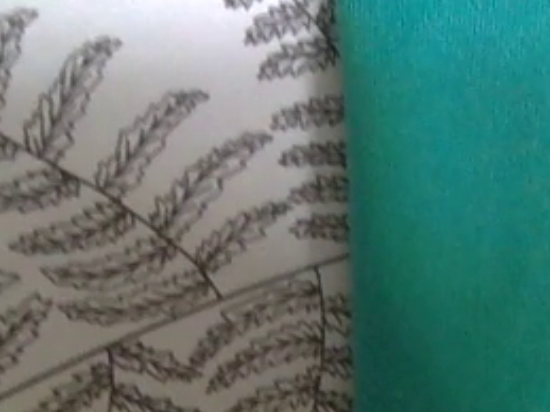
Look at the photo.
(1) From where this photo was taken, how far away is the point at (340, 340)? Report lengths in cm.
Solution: Roughly 9.7 cm
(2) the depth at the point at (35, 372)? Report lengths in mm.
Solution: Roughly 89 mm
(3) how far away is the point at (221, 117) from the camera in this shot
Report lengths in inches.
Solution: Roughly 3.6 in
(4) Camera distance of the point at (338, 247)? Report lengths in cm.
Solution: Roughly 9.6 cm
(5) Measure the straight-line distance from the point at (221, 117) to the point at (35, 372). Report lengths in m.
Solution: Roughly 0.033 m
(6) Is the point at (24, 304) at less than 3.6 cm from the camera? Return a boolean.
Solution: False
